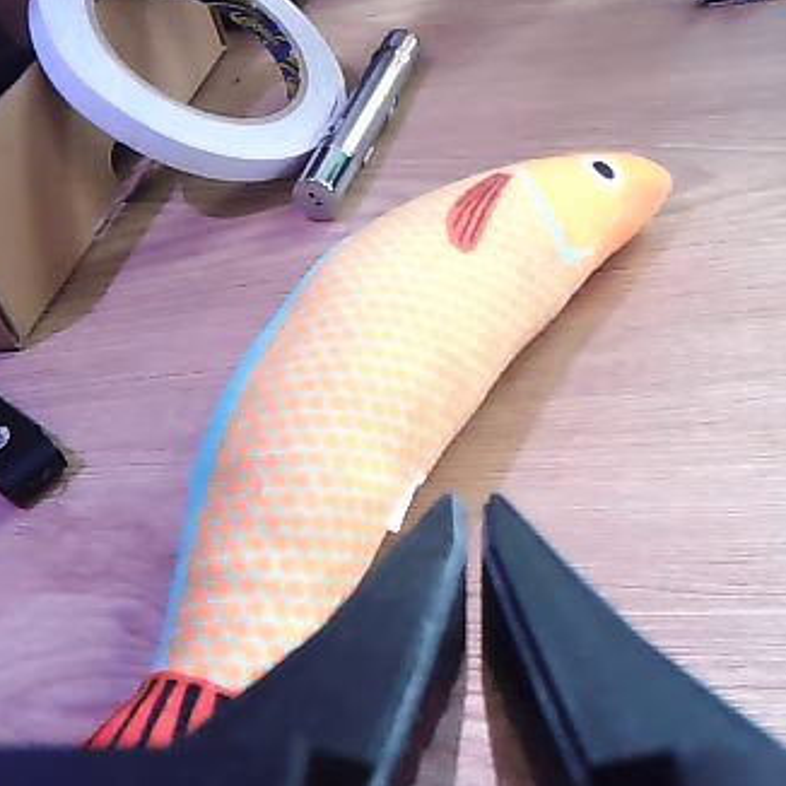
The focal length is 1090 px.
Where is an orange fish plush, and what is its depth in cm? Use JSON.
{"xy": [399, 331], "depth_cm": 25.6}
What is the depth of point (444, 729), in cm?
10.7
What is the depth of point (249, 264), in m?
0.371
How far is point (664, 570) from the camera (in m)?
0.245
